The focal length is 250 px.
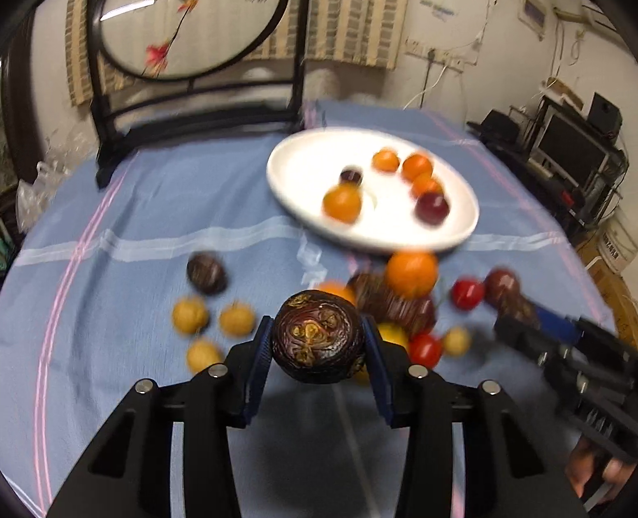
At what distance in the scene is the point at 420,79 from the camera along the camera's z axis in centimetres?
87.8

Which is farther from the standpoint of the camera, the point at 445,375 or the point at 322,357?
the point at 445,375

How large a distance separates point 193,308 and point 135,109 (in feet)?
1.19

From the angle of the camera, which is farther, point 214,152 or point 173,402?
point 214,152

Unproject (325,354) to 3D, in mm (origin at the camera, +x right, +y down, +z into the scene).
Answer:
(3, 39, 98)

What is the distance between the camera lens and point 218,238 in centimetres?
22.5

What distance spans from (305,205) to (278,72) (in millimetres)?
901

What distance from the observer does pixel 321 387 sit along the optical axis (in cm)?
15.1

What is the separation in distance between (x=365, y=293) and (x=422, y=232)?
12.0 centimetres

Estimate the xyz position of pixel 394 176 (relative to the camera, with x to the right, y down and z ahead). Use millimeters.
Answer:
(103, -112, 322)

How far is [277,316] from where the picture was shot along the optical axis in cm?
11.1

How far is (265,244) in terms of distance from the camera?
225 mm

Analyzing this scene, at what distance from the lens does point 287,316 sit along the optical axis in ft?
0.35

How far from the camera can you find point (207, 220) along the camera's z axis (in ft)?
0.79

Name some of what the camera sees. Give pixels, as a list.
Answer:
- framed screen [189, 32]

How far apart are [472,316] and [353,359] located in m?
0.15

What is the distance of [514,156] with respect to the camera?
31.16 inches

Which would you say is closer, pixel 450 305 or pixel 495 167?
pixel 450 305
